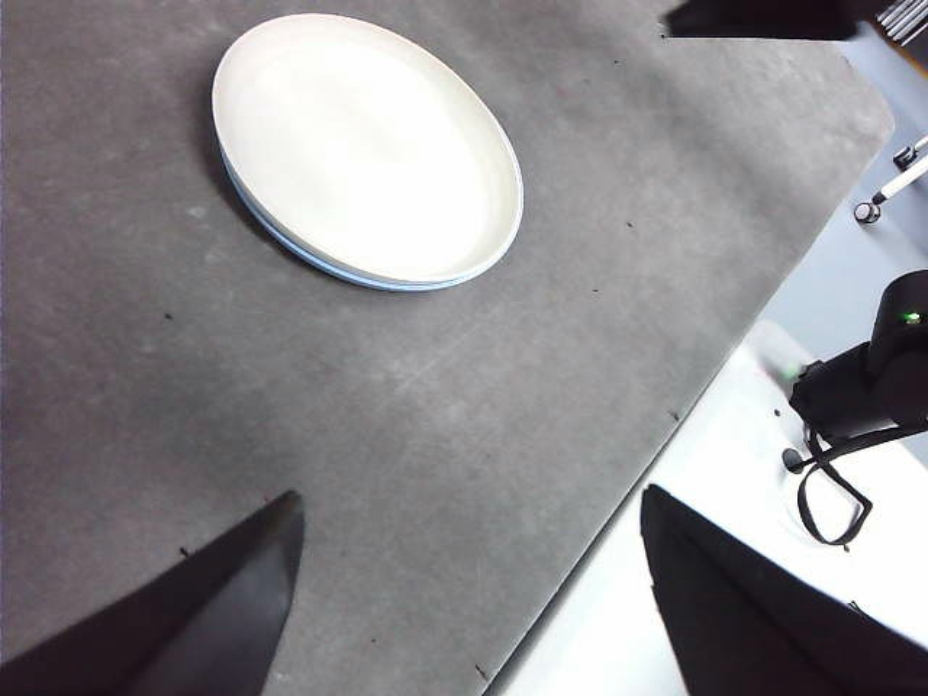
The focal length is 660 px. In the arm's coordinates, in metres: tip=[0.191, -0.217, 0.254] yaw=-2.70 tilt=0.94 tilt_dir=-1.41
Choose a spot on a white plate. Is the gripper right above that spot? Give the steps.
White plate: at (366, 151)
Where the gripper would land: (304, 650)
Error right in the picture: about 0.000 m
Error up in the picture: about 0.305 m
Picture right, in the arm's axes = (cos(yaw), sin(yaw)) = (cos(-2.70), sin(-2.70)) = (-0.904, -0.427)
Picture up, in the arm's axes = (-sin(yaw), cos(yaw)) = (0.427, -0.904)
Move = error right * picture right + error up * picture up = 0.000 * (-0.904, -0.427) + 0.305 * (0.427, -0.904) = (0.130, -0.276) m
New position = tip + move = (0.191, -0.217) + (0.130, -0.276) = (0.321, -0.493) m
Distance to move = sqrt(0.130^2 + (-0.276)^2) = 0.305 m
Lined up (within 0.02 m)? 0.305 >= 0.02, so no
